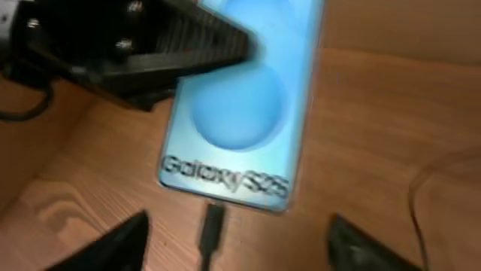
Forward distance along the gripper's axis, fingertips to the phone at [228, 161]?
Around 34 mm.
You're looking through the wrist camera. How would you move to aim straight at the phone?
Left 5 mm, up 8 mm.
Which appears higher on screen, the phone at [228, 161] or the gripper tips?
The phone at [228, 161].
